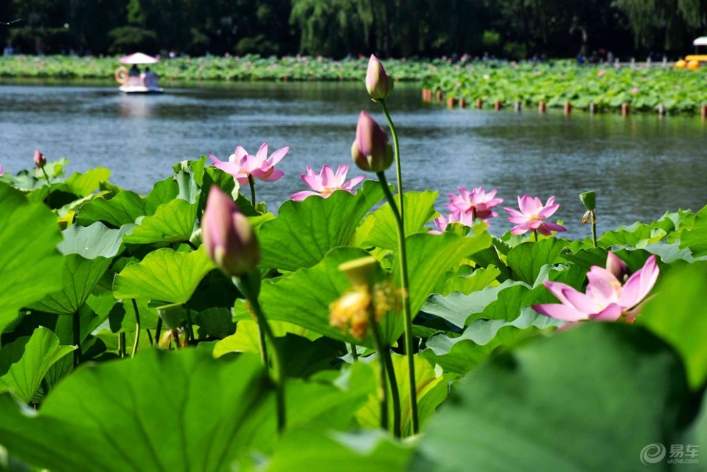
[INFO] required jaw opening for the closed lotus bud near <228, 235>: 6 cm
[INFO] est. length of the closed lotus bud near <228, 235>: 11 cm
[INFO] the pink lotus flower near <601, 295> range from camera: 230 cm
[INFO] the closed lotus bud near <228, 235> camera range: 175 cm
